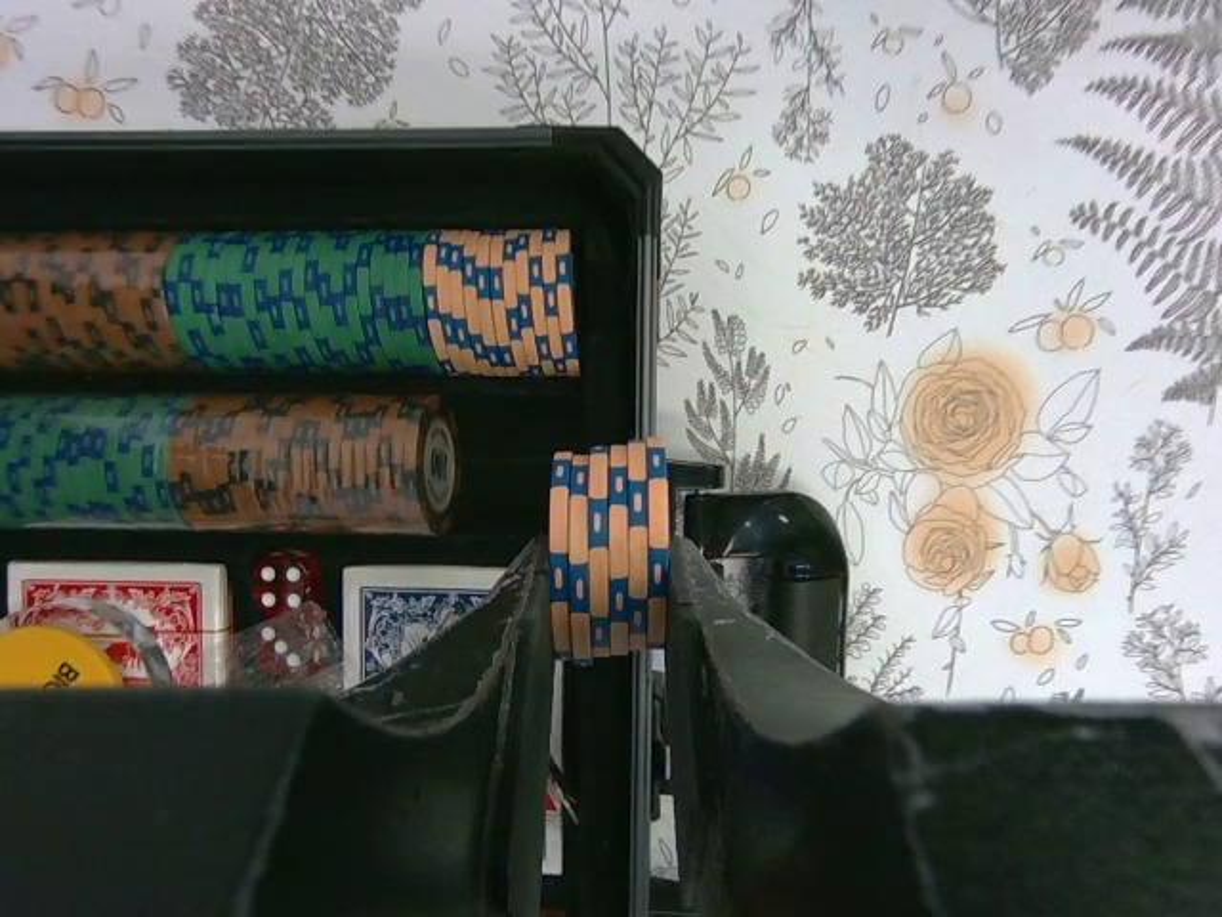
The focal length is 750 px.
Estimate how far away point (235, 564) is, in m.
0.220
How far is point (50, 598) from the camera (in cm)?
21.9
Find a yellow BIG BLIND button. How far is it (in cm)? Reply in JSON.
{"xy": [41, 658], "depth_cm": 20.6}
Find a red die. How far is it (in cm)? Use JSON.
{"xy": [287, 574], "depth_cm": 21.7}
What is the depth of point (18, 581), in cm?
21.9
